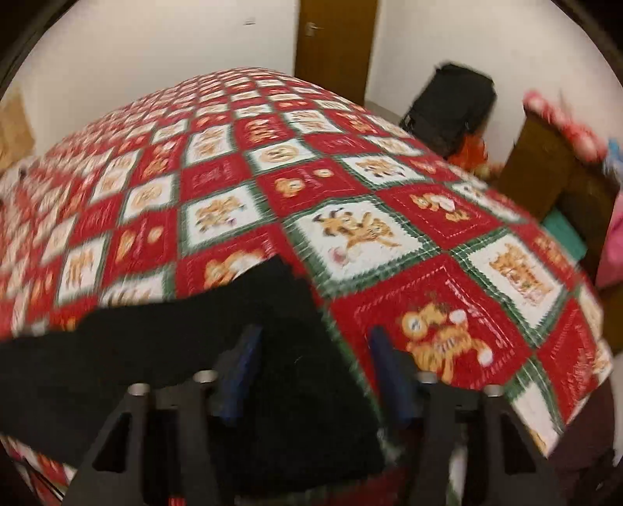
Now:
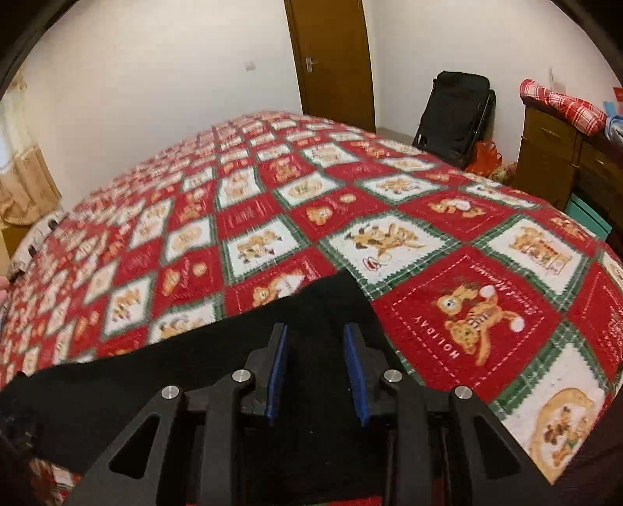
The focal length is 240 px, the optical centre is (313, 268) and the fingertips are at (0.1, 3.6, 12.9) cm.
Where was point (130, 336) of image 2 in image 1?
[80, 305]
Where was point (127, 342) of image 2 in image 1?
[78, 313]
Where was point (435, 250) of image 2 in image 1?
[410, 253]
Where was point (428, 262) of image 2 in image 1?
[401, 266]
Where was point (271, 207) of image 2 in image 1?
[240, 170]
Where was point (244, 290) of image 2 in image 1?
[197, 263]
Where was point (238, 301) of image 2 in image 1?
[188, 275]
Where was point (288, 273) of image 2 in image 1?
[247, 252]
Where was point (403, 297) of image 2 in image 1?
[368, 305]
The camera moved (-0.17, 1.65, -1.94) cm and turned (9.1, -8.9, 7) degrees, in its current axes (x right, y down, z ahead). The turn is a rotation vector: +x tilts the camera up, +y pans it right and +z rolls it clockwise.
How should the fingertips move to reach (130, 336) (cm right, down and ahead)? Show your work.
In image 1: (80, 305)
Lens distortion: too large to triangulate
Depth by eye ≈ 19.0 cm
Right of the camera ≈ -19.4 cm
Down from the camera ≈ 7.2 cm
From the fingertips = (right, down, depth) − fingertips = (-19.4, 7.2, 19.0) − (0.1, 3.6, 12.9) = (-19.5, 3.6, 6.1) cm
If I closed now, would that point be between the fingertips? no
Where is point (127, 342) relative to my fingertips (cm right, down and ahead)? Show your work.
In image 1: (78, 313)
Lens distortion: too large to triangulate
Depth by eye ≈ 18.5 cm
Right of the camera ≈ -19.4 cm
Down from the camera ≈ 7.8 cm
From the fingertips = (right, down, depth) − fingertips = (-19.4, 7.8, 18.5) − (0.1, 3.6, 12.9) = (-19.5, 4.2, 5.6) cm
If I closed now, would that point be between the fingertips? no
